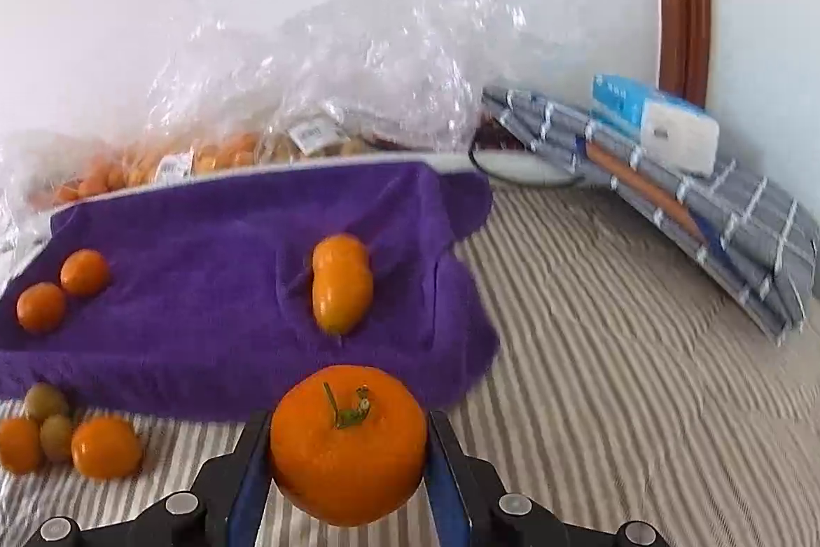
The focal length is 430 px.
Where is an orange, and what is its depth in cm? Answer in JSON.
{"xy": [349, 464], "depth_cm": 9.5}
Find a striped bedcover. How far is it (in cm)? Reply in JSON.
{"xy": [633, 393], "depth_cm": 18.0}
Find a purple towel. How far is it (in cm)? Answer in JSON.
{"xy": [201, 327], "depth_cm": 25.1}
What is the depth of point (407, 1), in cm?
31.8
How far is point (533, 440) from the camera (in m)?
0.17
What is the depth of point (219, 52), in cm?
41.0
